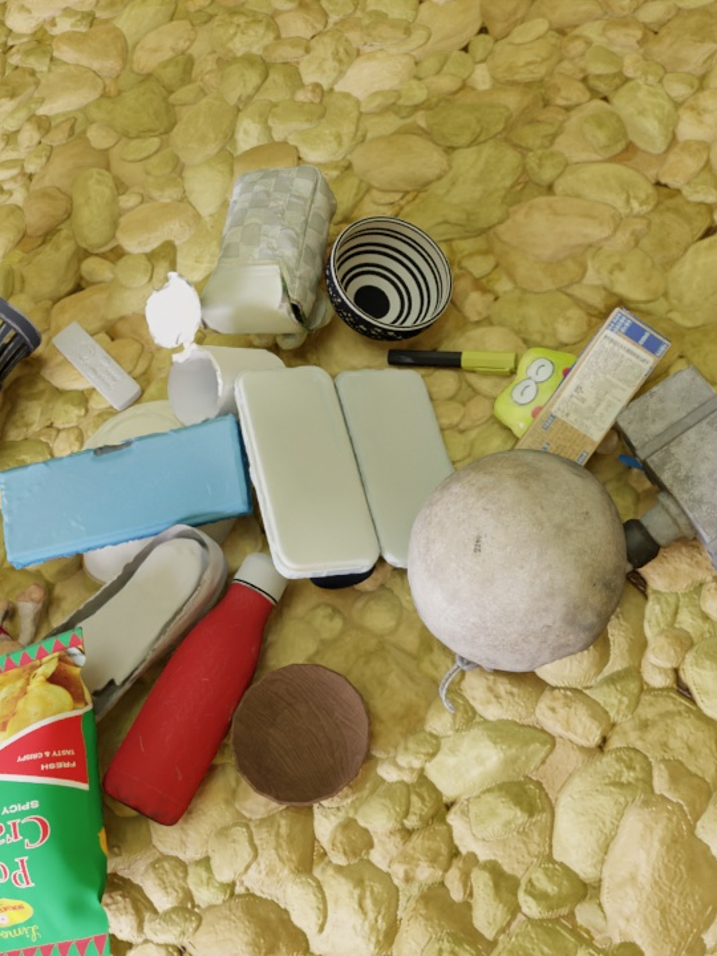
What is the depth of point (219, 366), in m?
1.095
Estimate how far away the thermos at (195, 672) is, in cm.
102.6
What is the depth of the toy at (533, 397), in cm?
106.5
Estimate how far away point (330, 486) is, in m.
1.036
